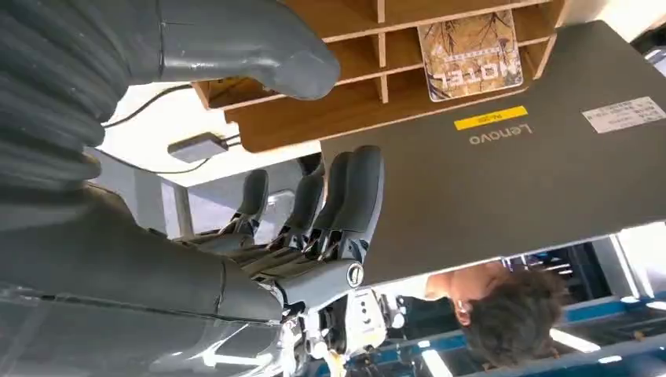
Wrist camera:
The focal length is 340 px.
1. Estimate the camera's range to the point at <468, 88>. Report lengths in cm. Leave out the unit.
20.0
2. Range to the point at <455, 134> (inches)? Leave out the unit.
14.2
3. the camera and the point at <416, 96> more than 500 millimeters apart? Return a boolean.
False
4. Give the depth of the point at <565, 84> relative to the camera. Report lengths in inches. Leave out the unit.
14.6
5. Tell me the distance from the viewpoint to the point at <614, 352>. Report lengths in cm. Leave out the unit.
302.2
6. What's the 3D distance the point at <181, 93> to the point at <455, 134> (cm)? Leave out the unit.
31.0
